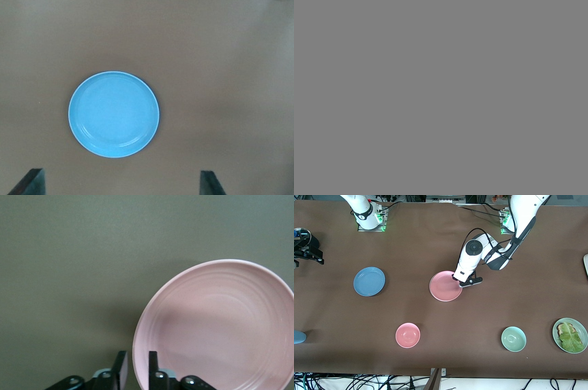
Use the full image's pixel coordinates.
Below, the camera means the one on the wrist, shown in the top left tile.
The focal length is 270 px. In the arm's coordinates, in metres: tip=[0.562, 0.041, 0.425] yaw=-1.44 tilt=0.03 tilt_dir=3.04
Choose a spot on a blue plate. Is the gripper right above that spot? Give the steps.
Blue plate: at (114, 114)
Going straight down, the gripper lands at: (136, 80)
Offset right in the picture ≈ -0.053 m
Offset up in the picture ≈ -0.080 m
Picture right, in the arm's axes = (cos(yaw), sin(yaw)) = (cos(-1.44), sin(-1.44)) = (0.130, -0.991)
Picture up, in the arm's axes = (-sin(yaw), cos(yaw)) = (0.991, 0.130)
Move = offset right × picture right + offset up × picture up = -0.053 × (0.130, -0.991) + (-0.080) × (0.991, 0.130) = (-0.086, 0.042) m
New position = tip + move = (0.562, 0.041) + (-0.086, 0.042) = (0.476, 0.083) m
Length of the move = √((-0.086)² + 0.042²) = 0.096 m
Lined up (within 0.02 m)? 0.096 ≥ 0.02, so no
